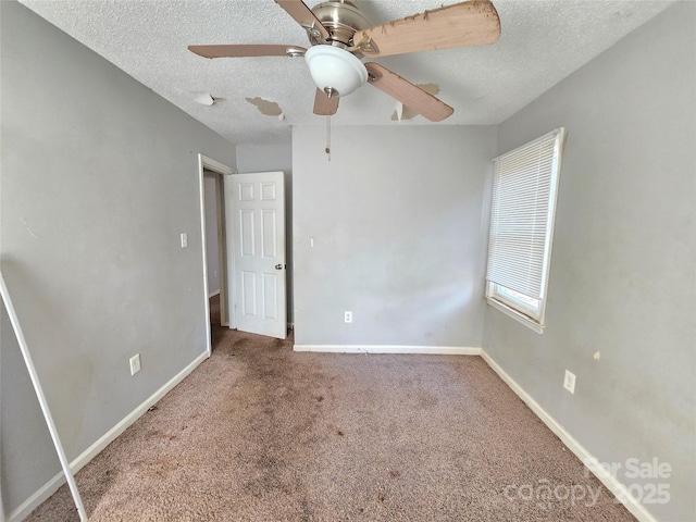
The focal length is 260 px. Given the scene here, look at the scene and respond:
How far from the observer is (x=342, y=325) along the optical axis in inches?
110

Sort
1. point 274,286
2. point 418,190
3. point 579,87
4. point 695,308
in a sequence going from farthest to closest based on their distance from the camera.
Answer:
point 274,286, point 418,190, point 579,87, point 695,308

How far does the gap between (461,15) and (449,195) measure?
74.6 inches

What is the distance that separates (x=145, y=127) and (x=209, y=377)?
2043 mm

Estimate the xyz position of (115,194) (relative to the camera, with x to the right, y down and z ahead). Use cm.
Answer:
(-145, -42, 162)

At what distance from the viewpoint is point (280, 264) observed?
3.01m

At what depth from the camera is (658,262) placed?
3.82 feet

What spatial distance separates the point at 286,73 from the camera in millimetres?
1658

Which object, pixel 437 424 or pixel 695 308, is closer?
pixel 695 308

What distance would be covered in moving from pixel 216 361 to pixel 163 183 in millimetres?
1694

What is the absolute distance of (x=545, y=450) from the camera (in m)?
1.58

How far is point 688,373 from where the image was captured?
104 cm

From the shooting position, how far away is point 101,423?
1.55 metres

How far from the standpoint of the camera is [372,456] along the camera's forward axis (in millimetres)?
1528

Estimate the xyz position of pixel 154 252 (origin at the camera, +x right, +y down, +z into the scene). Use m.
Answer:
(-1.45, -0.06, 1.95)

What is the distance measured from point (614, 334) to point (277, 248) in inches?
111

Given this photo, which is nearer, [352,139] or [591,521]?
[591,521]

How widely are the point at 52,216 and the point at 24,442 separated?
3.45 ft

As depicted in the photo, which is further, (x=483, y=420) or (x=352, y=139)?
(x=352, y=139)

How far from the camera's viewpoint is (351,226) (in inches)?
104

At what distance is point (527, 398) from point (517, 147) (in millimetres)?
2016

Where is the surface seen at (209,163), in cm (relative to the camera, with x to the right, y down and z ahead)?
(-143, -100, 267)

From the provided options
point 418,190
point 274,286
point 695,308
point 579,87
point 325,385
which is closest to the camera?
point 695,308
